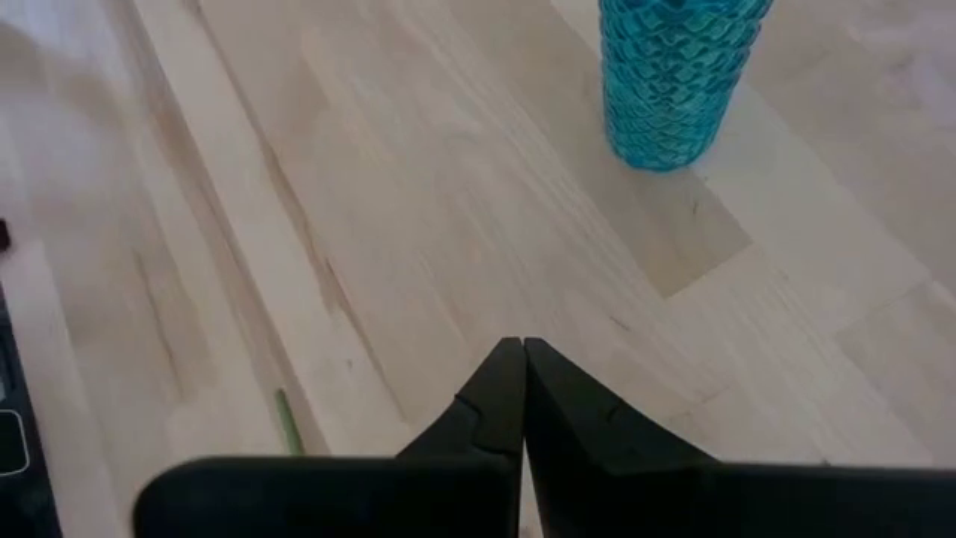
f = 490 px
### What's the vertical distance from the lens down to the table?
The camera is 242 mm above the table.

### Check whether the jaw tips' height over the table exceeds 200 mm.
No

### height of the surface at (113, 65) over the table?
The surface at (113, 65) is 0 mm above the table.

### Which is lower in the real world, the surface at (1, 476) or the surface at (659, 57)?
The one that's lower is the surface at (1, 476).

